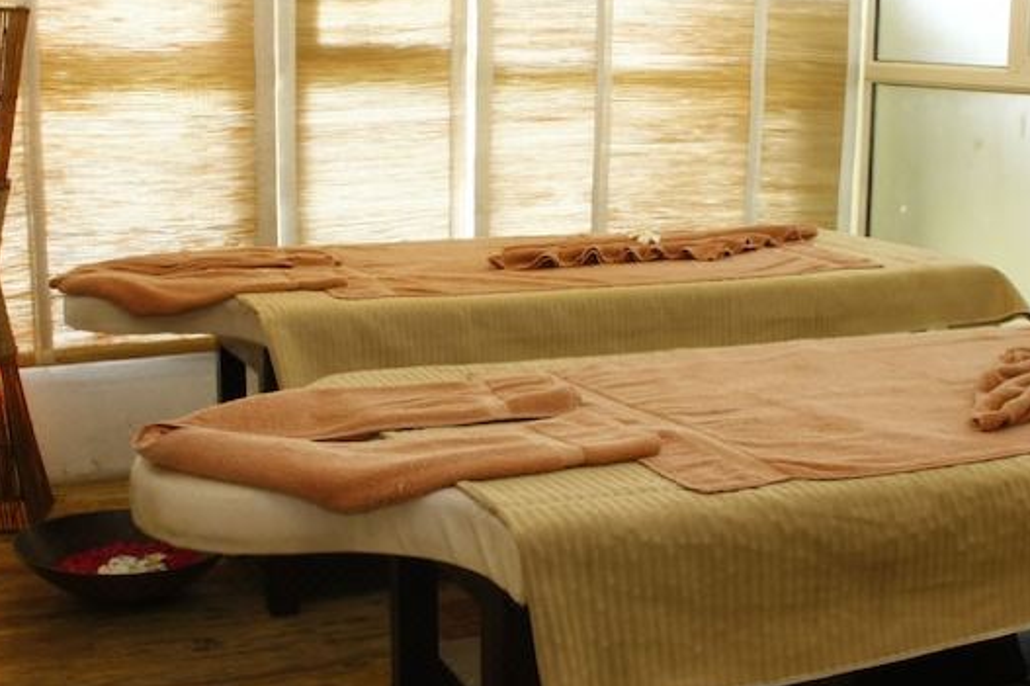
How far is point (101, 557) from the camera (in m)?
3.240
